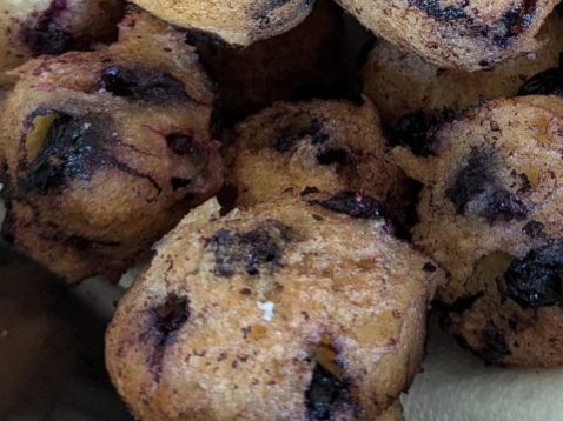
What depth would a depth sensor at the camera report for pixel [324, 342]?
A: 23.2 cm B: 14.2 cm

A

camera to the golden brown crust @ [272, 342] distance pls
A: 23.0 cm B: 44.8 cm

A

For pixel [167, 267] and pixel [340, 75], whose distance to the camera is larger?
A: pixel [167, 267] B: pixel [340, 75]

B

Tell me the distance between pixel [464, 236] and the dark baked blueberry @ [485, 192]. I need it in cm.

0.8 cm.

